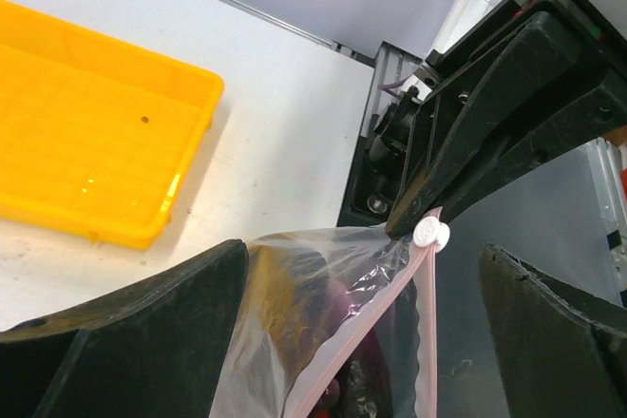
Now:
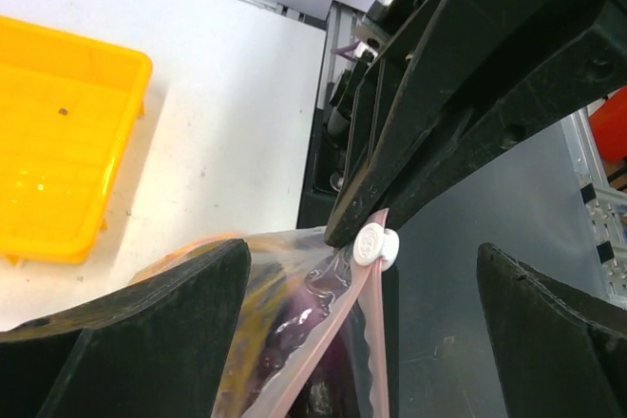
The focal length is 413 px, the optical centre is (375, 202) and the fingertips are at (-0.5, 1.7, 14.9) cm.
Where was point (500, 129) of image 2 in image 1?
[529, 153]
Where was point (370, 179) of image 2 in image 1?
[428, 184]
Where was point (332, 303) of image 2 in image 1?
[392, 275]
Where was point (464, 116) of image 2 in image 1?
[502, 142]
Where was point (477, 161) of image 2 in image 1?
[510, 175]
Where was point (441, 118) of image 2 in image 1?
[486, 142]
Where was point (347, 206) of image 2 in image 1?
[408, 205]
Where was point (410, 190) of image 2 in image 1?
[459, 195]
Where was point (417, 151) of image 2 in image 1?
[466, 166]
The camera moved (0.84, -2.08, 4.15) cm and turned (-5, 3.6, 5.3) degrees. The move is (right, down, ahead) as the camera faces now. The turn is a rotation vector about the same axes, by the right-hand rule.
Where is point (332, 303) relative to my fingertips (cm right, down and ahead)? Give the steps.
In image 1: (392, 275)
Lens distortion: small
Without the rotation = (392, 275) rotated by (5, -3.6, -5.3) degrees = (371, 238)
Shift in y = 238 − 303 = -65 px
Pixels from centre = 238 − 202 = 36 px
Depth = (focal length × move down − pixels from centre × move ahead) ÷ shift = (413 × (-2.08) − 36 × 4.15) ÷ (-65) = (-859.04 − 149.4) ÷ (-65) = -1008.44 ÷ (-65) = 15.5 cm
Right of the camera = (x − centre x) × depth ÷ focal length = (332 − 375) × 15.5 ÷ 413 = -1.6 cm
Down from the camera = (y − centre y) × depth ÷ focal length = (303 − 202) × 15.5 ÷ 413 = 3.8 cm
From the fingertips = (right, down, depth) − fingertips = (-1.6, 3.8, 15.5) − (-0.5, 1.7, 14.9) = (-1.1, 2.1, 0.6) cm
Would closing now pinch that exact spot? maybe
